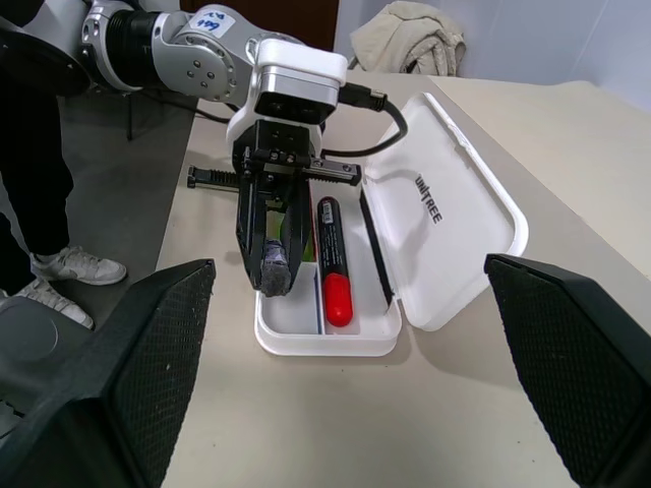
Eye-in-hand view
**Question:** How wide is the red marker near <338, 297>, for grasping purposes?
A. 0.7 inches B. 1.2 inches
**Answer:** A

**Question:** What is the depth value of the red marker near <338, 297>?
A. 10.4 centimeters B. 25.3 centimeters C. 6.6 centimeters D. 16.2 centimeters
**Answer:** B

